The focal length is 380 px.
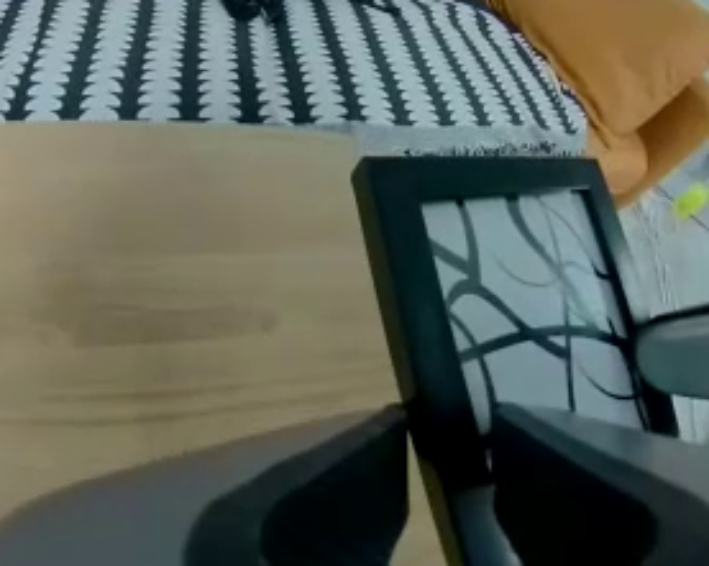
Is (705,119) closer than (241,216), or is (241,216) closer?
(241,216)

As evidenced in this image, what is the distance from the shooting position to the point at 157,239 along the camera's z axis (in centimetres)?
23.1

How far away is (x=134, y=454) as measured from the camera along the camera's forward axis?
183mm

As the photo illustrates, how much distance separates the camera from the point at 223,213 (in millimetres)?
249

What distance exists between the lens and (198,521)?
0.055 m

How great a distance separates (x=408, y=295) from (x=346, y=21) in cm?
55.5

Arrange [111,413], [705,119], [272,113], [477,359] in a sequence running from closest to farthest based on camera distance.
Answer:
1. [477,359]
2. [111,413]
3. [272,113]
4. [705,119]

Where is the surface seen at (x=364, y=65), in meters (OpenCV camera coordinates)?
(0.004, -0.291, 0.471)

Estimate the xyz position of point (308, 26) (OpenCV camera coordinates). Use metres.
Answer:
(-0.080, -0.354, 0.478)

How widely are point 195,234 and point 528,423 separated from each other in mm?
216

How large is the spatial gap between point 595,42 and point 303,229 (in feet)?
2.284

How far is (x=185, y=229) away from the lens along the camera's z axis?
0.782ft

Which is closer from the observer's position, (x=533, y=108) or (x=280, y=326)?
(x=280, y=326)

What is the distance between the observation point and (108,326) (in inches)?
8.03

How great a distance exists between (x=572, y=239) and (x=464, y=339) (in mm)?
55

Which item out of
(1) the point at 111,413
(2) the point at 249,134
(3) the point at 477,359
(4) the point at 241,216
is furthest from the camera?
(2) the point at 249,134

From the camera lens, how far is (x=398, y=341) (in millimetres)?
108

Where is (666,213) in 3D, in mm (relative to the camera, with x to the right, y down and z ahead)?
(1167, -229, 1136)

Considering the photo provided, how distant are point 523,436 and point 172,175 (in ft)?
0.839

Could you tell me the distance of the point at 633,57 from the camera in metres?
0.506

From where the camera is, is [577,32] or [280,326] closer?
[280,326]

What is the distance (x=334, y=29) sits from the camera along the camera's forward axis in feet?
1.593

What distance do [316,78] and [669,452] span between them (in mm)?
490
